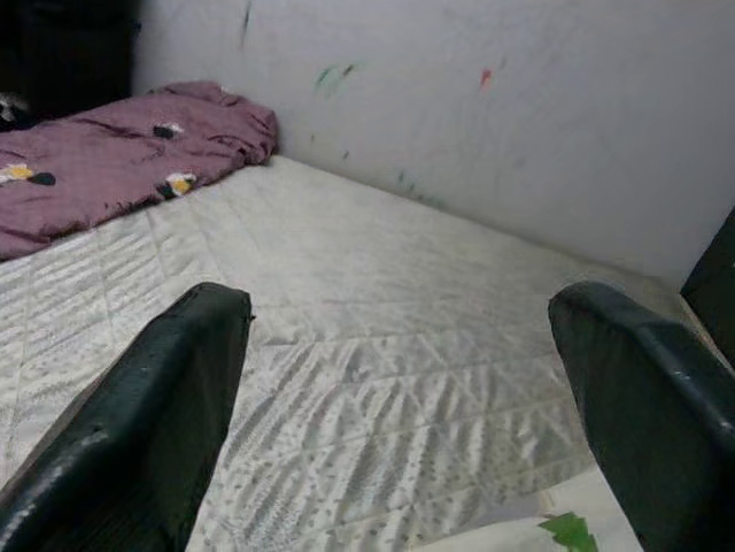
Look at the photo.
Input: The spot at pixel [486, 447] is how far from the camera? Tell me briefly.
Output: 22.7 in or so.
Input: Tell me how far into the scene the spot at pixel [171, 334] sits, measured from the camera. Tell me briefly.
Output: About 2.8 in from the camera.
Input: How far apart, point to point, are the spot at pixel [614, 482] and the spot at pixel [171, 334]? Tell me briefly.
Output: Somewhere around 3.1 in.
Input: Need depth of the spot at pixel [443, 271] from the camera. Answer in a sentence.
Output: It's about 38.0 in away.
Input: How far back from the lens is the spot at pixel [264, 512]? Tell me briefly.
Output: Somewhere near 17.3 in.
